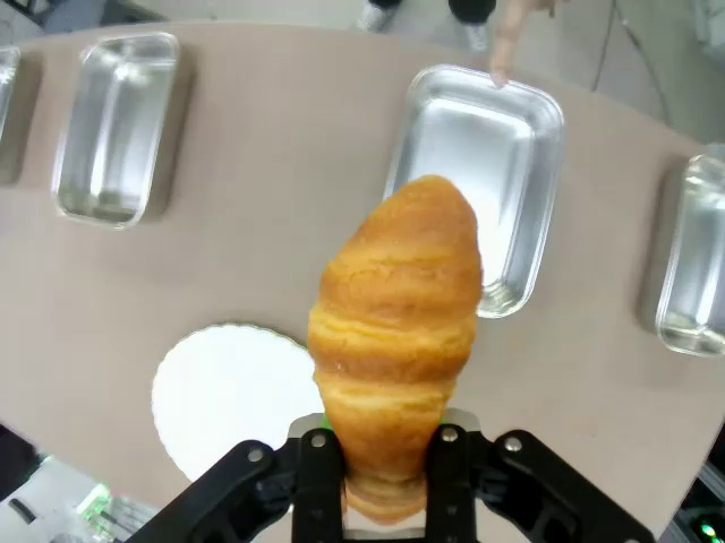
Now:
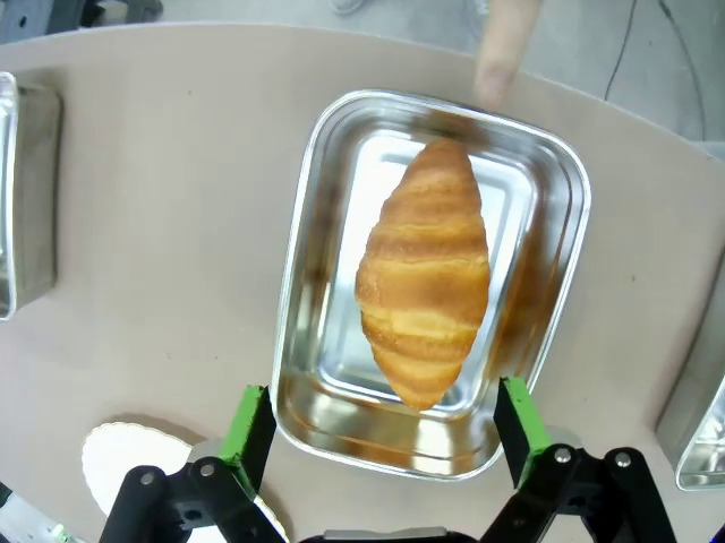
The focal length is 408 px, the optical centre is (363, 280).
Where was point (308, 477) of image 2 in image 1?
hidden
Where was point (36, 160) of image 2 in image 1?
[174, 107]
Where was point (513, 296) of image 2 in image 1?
[525, 200]
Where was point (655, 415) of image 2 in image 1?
[637, 301]
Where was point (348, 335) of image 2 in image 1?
hidden
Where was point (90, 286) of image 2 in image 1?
[204, 211]
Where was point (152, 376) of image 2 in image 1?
[253, 282]
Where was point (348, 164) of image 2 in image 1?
[419, 117]
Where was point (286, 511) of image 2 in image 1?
hidden
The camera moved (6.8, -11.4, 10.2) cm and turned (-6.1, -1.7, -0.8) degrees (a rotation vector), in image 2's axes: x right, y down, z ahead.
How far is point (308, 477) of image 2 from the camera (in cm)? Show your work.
Same point in image 1: hidden, so can't triangulate
Estimated depth ≈ 28.6 cm
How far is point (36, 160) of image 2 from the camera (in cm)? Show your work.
Same point in image 1: (174, 107)
Lens distortion: too large to triangulate
Estimated depth ≈ 21.5 cm
